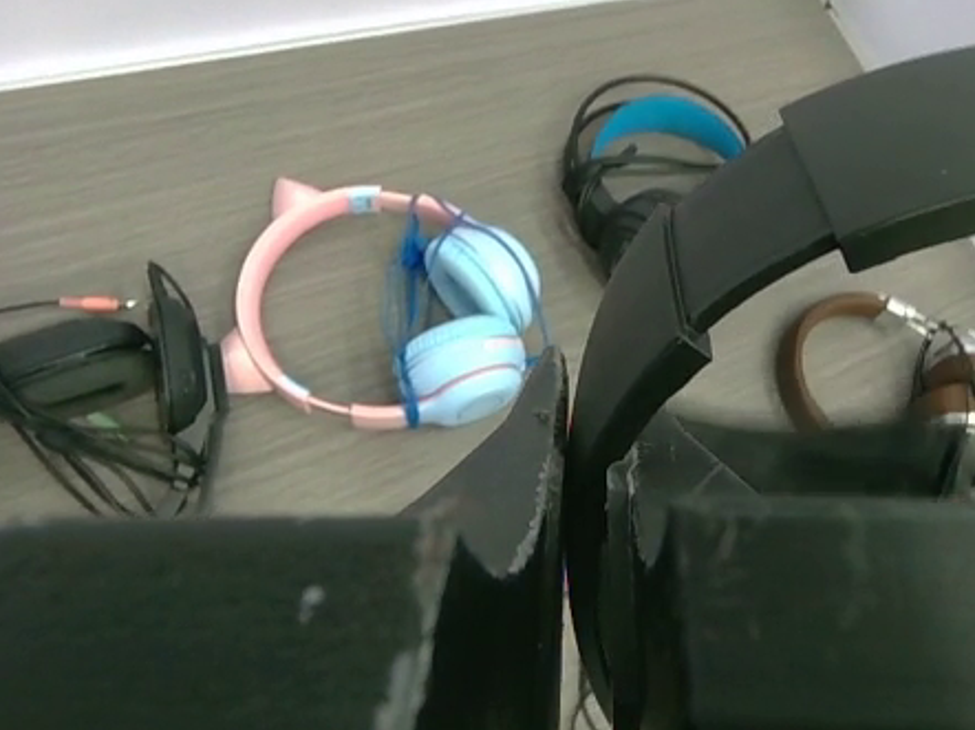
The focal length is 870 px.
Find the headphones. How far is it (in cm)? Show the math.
Pixel: (459, 367)
Edges: (241, 269), (524, 347)
Apparent size = √((524 - 241)² + (347 - 269)²) = 294 px
Actual size ≈ 20.0 cm
Distance from the camera = focal length · actual size / apparent size = 870 · 20.0 / 294 = 59.2 cm
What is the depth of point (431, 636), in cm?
3.2
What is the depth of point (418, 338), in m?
0.571
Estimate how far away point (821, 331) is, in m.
0.771
